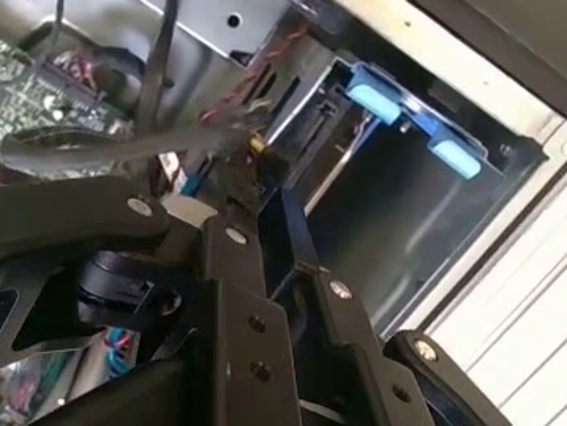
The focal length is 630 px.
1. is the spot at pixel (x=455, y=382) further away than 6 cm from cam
yep
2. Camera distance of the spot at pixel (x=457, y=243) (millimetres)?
roughly 210 mm
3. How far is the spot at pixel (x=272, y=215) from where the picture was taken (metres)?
roughly 0.151 m
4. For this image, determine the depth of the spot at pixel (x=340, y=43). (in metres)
roughly 0.204 m
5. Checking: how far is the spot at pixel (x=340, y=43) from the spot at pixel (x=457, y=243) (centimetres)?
roughly 7.5 cm
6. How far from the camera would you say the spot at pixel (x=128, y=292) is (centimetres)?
roughly 10.5 cm
